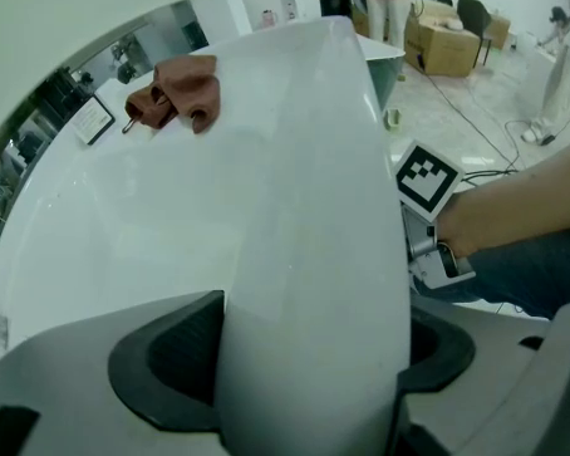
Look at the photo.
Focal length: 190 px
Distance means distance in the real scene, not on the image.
range pixel (382,83) to pixel (448,284): 55 centimeters.
point-to-point distance pixel (136,123)–pixel (463,260): 41 centimeters.
pixel (404,173) distance to camera: 16 centimeters.
pixel (373,73) distance from lens: 37 centimeters.
measured depth of pixel (448,284): 17 centimeters.
Distance (pixel (373,73), pixel (404,173)): 43 centimeters.
pixel (463,260) depth: 16 centimeters.
